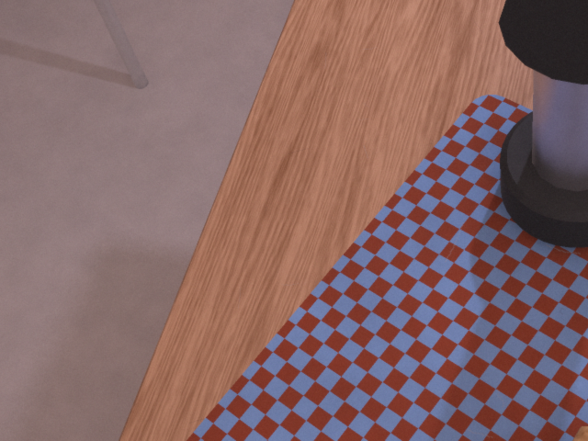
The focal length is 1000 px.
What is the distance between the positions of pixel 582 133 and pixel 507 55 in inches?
6.46

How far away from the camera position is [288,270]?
23.62 inches

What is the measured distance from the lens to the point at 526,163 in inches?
22.32

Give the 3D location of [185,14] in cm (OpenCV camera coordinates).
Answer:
(-22.9, -43.3, 210.0)

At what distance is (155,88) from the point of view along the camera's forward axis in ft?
6.560

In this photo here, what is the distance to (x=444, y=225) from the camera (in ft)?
1.956

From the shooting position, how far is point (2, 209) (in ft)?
6.246

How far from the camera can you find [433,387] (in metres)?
0.542

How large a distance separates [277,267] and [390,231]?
0.071 meters

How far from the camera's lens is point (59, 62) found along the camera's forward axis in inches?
82.38

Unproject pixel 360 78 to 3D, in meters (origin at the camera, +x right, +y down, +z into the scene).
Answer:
(0.045, -0.096, 0.672)

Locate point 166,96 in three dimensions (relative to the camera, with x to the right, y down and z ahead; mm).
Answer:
(-252, -247, 1983)

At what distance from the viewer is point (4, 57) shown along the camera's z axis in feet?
6.993

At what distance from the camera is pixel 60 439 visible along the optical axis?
63.65 inches
